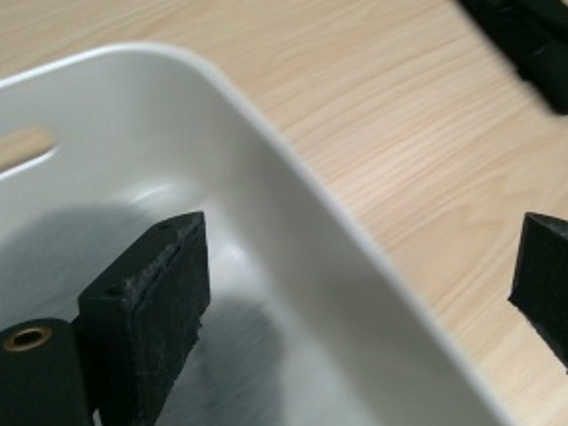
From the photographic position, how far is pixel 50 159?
0.197m

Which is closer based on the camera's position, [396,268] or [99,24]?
[396,268]

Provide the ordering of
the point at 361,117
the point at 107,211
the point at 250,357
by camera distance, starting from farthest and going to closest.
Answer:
1. the point at 361,117
2. the point at 107,211
3. the point at 250,357

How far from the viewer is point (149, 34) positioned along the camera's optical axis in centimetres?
30.7

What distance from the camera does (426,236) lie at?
0.825 ft

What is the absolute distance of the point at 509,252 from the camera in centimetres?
25.0

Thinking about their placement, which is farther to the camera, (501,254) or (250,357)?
(501,254)

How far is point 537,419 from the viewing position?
0.211 meters

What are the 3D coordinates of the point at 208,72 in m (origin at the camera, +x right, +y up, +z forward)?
(-0.029, 0.055, 0.170)

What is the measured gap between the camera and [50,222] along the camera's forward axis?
0.225 meters

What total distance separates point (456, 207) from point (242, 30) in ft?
0.644

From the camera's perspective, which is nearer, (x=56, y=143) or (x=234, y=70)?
(x=56, y=143)

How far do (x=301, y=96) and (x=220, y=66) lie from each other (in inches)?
2.35

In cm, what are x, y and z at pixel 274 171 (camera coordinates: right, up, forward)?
(-0.3, 1.6, 17.0)

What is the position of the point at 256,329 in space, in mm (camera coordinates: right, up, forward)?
(-14, -60, 221)

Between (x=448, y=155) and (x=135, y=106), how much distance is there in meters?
0.194

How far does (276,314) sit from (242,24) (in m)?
0.213

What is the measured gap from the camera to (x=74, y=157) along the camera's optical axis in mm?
204

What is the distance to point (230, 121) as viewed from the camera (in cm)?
17.4

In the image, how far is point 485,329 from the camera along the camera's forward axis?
0.230m

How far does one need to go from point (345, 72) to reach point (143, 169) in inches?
6.21

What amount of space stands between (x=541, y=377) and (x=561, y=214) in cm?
10.7

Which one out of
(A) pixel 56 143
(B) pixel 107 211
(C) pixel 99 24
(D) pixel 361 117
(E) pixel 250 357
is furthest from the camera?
(C) pixel 99 24
